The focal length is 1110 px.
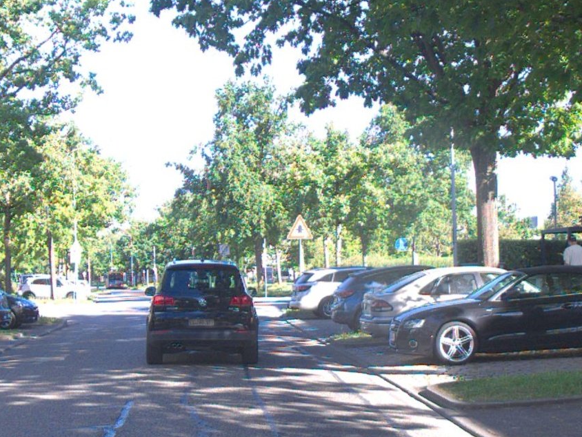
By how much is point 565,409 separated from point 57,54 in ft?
72.4

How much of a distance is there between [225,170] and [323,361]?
44.9m

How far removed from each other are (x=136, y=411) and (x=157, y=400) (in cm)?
108

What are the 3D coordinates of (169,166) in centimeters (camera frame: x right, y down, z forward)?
(-738, -301, 6755)

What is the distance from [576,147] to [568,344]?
24.7ft

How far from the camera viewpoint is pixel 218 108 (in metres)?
65.0

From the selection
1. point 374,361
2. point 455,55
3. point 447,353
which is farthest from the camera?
point 455,55

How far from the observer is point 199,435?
1034 cm

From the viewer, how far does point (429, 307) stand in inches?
692

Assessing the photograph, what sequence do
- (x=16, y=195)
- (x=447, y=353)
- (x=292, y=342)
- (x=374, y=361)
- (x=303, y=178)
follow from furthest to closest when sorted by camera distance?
(x=16, y=195)
(x=303, y=178)
(x=292, y=342)
(x=374, y=361)
(x=447, y=353)

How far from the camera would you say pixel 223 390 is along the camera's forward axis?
1406cm

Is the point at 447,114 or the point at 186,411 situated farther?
the point at 447,114

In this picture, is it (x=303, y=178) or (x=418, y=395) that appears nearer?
(x=418, y=395)

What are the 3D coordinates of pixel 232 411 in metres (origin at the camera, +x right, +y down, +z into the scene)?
(-0.63, 2.01, 12.08)

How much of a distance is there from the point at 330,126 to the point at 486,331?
2249 centimetres

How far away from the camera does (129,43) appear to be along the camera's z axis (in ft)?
101

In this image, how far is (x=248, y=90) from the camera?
210 ft

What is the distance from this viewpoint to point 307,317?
33552 millimetres

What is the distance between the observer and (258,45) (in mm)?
24694

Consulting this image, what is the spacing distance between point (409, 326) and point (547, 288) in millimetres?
2659

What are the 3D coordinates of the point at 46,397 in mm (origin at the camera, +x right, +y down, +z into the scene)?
(-3068, 2140, 13803)

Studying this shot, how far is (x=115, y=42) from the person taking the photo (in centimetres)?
3056

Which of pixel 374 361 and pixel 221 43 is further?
pixel 221 43
